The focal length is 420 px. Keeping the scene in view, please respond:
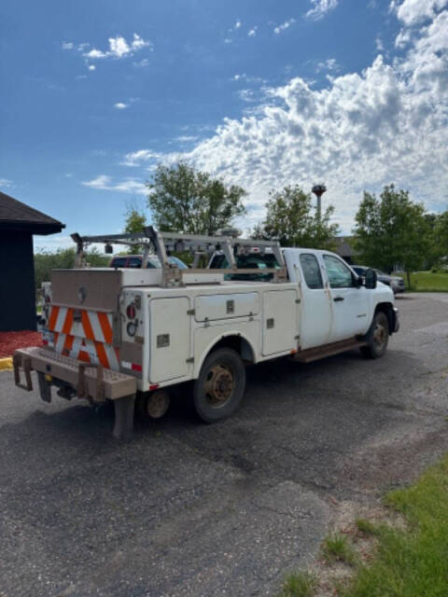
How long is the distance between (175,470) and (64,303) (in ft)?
7.37

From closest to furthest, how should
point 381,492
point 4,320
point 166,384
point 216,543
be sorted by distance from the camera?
point 216,543
point 381,492
point 166,384
point 4,320

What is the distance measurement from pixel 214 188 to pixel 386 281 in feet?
38.9

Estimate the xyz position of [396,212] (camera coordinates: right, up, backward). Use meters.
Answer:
(12.10, 6.07, -29.81)

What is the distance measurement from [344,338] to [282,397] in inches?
69.2

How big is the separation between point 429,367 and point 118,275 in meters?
5.84

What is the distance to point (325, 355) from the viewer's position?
634 centimetres

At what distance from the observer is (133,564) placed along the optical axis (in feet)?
8.66

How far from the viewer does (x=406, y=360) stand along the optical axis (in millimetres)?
7949

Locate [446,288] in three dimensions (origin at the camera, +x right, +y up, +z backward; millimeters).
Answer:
(17632, 776, -33594)

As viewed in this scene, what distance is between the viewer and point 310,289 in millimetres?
6027

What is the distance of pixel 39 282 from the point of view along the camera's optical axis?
22.6 m

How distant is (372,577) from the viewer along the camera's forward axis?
2.41 meters

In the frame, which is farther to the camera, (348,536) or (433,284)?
(433,284)

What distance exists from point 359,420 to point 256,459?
1632 millimetres

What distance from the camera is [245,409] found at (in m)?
5.40

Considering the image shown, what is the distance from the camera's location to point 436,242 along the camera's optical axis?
140 ft

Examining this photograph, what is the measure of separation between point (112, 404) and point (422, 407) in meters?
3.97

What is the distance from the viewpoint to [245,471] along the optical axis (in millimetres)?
3793

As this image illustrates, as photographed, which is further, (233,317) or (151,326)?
(233,317)

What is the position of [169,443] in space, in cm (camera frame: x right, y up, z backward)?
(-56, -149, -437)

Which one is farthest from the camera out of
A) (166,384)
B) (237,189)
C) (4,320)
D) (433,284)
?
(433,284)

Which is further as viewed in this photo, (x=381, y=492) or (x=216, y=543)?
(x=381, y=492)
